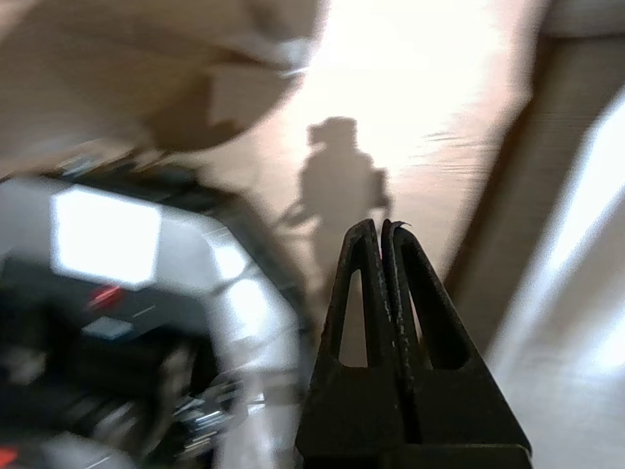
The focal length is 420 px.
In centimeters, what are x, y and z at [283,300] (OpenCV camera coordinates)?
(-4.0, 9.4, 59.9)

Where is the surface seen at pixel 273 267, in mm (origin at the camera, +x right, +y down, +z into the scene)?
(-54, 46, 595)

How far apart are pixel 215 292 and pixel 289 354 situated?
138 mm

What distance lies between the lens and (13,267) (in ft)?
2.018

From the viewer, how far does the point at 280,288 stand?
596 millimetres

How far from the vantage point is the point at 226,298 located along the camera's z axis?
1.921 feet

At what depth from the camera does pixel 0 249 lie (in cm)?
61.0

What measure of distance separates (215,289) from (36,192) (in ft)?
0.888

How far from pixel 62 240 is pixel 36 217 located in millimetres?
46

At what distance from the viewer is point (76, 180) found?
0.601 m

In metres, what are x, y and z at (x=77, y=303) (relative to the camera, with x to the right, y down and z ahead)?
(-0.333, 0.098, 0.614)

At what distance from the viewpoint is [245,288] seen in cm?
58.4

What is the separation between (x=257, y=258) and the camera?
0.588 m

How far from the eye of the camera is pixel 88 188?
0.581 meters

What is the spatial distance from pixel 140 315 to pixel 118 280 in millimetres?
58

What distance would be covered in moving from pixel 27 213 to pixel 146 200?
0.168 meters

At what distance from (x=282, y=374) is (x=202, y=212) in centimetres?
25.7

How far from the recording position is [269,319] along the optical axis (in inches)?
23.42
